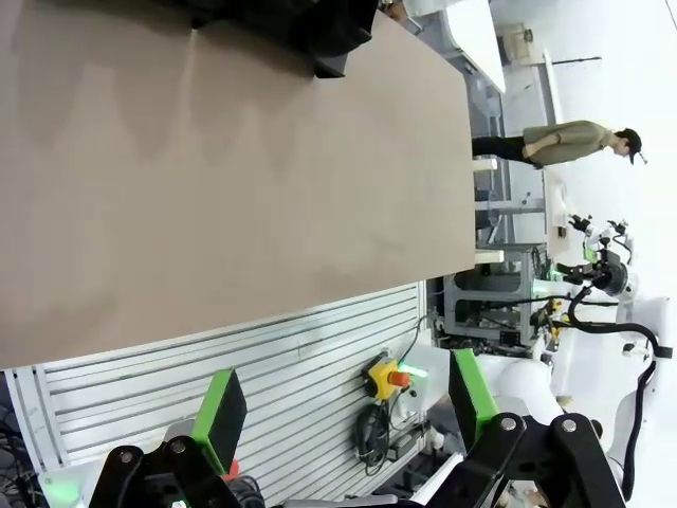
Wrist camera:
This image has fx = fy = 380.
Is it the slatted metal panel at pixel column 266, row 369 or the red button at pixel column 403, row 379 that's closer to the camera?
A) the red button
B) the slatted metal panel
B
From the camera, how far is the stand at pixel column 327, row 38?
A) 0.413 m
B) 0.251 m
A
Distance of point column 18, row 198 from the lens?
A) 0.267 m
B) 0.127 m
A
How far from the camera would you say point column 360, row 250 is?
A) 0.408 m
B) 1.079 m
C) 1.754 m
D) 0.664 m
D
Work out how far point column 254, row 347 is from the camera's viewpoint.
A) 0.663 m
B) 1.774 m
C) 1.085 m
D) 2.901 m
A
